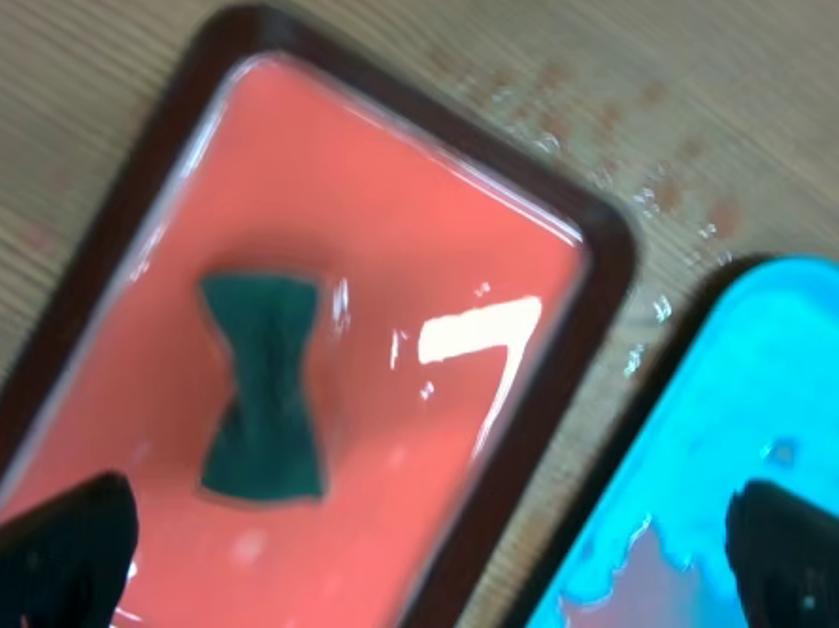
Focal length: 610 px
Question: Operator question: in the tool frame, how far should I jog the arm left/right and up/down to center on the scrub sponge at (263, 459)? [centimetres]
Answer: 6.4 cm left / 8.7 cm down

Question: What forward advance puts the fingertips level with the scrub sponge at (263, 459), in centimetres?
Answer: 10.8 cm

